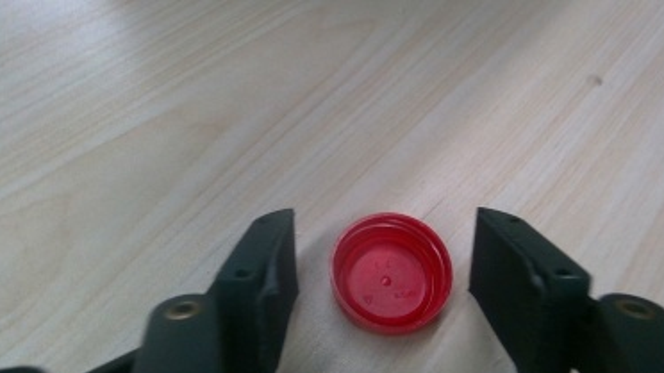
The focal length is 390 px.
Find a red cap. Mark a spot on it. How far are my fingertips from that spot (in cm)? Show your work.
Where the fingertips would meet: at (381, 240), depth ~ 11.4 cm
Red cap: at (391, 261), depth ~ 11.6 cm
Forward = object depth - fingertip depth = 11.6 - 11.4 = 0.2 cm
Right of the fingertips ~ 0.3 cm
Down from the fingertips ~ 0.7 cm
Total distance = sqrt(forward**2 + right**2 + down**2) = sqrt(0.2**2 + 0.3**2 + 0.7**2) = 0.8 cm
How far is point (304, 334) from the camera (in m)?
0.11
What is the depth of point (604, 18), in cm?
17.6
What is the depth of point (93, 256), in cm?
11.5
